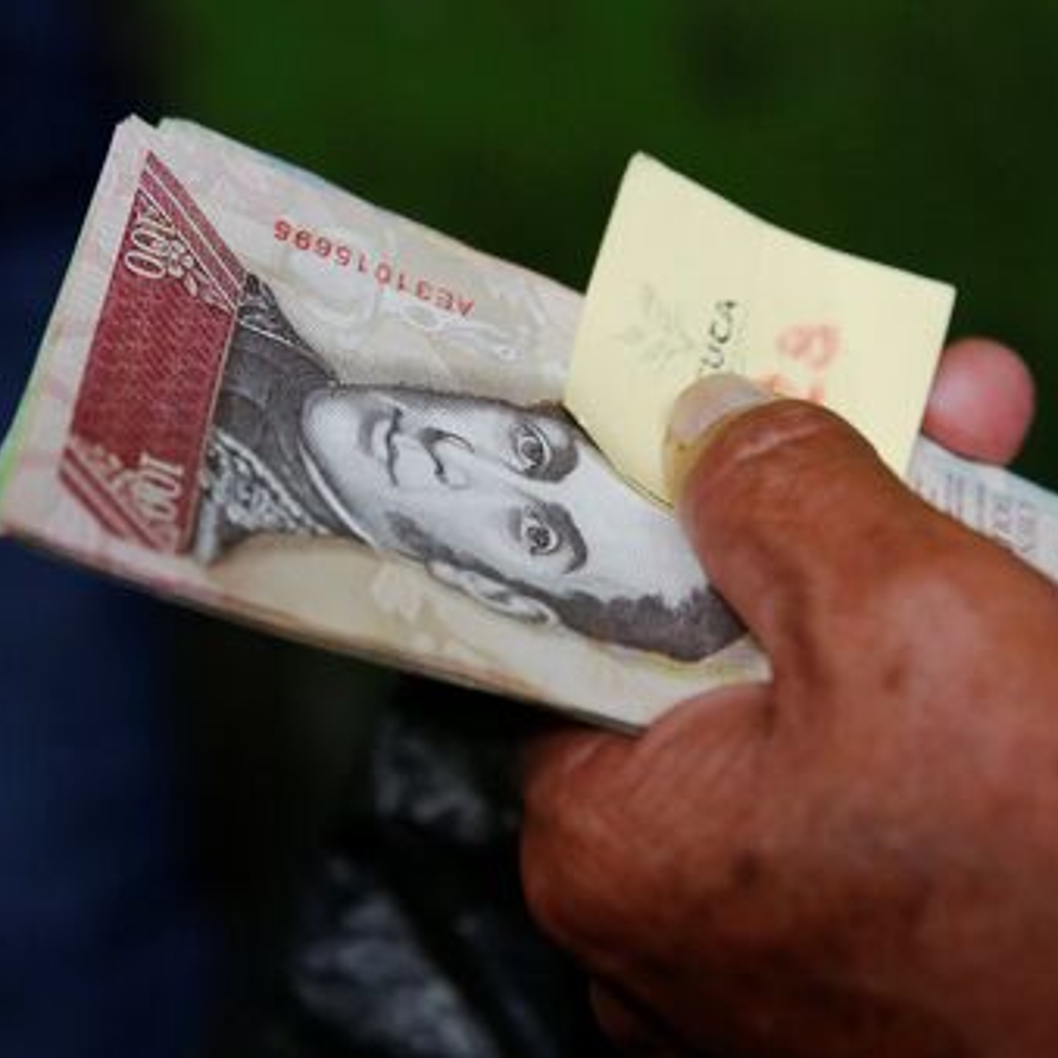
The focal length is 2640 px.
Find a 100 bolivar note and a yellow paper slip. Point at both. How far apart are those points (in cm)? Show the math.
100 bolivar note: at (432, 457), depth: about 29.8 cm
Yellow paper slip: at (741, 323), depth: about 32.3 cm
Gap in the image plane: about 3.9 cm
Depth gap = 32.3 - 29.8 = 2.5 cm
Straight-line distance = sqrt(gap in the image plane^2 + depth gap^2) = sqrt(3.9^2 + 2.5^2) = 4.6 cm
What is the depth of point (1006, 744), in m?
0.26
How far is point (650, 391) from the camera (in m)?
0.32
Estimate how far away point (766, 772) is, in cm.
26.7
